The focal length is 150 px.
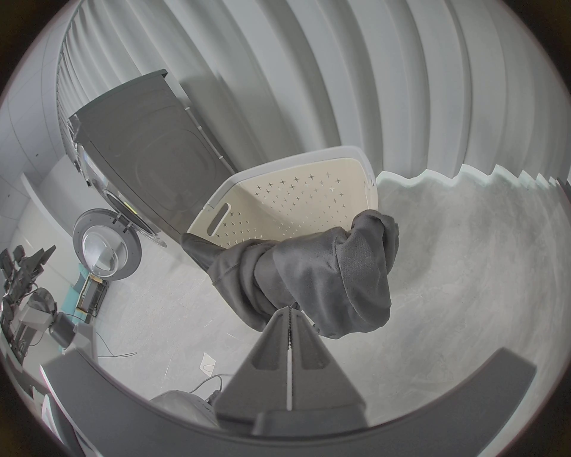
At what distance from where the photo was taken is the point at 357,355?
31.7 centimetres

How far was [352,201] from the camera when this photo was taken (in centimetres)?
37.2

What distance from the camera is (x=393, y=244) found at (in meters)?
0.15

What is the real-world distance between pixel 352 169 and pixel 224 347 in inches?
28.10

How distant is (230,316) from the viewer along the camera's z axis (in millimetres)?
555

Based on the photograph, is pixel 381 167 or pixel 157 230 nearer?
pixel 157 230

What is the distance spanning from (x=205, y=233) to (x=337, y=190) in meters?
0.35

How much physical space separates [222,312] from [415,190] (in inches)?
39.57

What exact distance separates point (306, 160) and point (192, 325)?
2.752 feet

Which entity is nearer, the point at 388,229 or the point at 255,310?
the point at 388,229

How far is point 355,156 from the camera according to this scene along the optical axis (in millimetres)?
276

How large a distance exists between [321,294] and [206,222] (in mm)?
349

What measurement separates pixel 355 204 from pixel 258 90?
0.61 meters

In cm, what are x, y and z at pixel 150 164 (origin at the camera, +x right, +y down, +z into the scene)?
(-44.1, -20.7, 37.9)

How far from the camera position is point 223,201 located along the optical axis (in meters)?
0.43

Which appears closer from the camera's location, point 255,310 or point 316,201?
point 255,310

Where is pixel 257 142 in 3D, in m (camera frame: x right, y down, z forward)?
(-0.132, -0.394, 0.652)

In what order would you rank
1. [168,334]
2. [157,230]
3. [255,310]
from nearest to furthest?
1. [255,310]
2. [157,230]
3. [168,334]

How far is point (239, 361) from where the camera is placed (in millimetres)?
422

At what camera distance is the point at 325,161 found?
12.78 inches

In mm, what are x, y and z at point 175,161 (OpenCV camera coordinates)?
(-398, -237, 453)

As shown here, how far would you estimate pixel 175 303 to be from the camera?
2.401ft

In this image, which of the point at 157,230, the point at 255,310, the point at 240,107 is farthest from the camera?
the point at 240,107
